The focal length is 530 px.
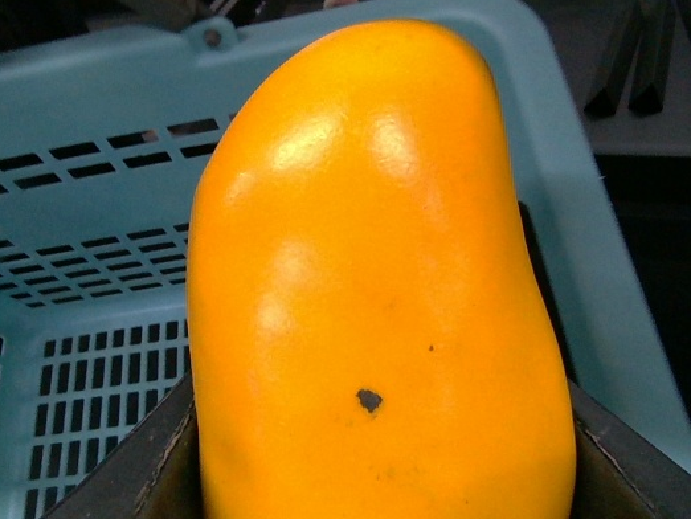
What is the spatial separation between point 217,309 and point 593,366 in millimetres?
111

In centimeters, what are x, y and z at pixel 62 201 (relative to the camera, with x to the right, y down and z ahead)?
(-14.8, -3.0, 27.0)

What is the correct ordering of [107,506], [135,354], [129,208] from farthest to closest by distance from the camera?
1. [135,354]
2. [129,208]
3. [107,506]

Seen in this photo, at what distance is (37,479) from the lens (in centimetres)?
33.6

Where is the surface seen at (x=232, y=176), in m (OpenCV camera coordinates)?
(-0.016, -0.012, 0.074)

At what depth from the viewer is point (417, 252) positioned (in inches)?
2.74

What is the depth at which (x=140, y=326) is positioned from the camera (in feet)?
1.231

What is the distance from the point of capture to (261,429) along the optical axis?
0.221ft

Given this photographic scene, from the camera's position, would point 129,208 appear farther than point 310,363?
Yes

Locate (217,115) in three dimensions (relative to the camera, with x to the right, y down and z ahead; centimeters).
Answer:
(-5.7, -6.4, 23.4)

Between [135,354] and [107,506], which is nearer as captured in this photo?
[107,506]

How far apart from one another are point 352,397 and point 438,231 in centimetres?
2.4

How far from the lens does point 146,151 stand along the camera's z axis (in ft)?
0.816

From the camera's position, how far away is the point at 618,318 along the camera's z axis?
14.5cm

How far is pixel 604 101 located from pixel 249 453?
35.73 inches

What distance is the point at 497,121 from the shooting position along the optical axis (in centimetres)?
8.0

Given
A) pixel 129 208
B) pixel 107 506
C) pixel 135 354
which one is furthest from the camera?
pixel 135 354

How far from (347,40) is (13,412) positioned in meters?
0.385

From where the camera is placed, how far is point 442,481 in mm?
66

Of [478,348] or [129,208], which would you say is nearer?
[478,348]

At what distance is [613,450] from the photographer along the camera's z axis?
73 millimetres

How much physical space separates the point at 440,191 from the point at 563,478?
0.044 metres

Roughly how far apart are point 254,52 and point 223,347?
17.1 centimetres
